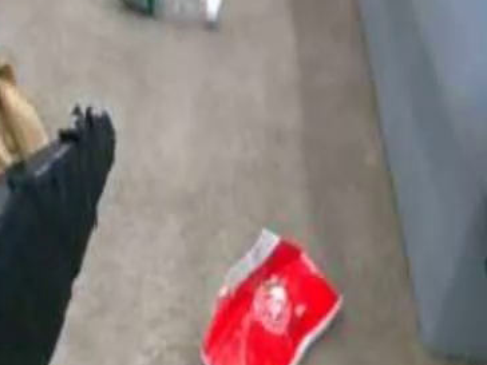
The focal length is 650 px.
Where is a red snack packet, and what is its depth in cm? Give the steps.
Pixel: (280, 304)
Edge pixels: (217, 300), (300, 358)
Size in pixels = √((300 − 217)² + (358 − 300)²) = 101 px
True size ≈ 9.5 cm
Depth = focal length × true size ÷ size in pixels = 650 × 9.5 ÷ 101 = 61.1 cm
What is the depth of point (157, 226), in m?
0.71
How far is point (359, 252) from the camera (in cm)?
75.8
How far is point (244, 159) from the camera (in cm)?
81.4
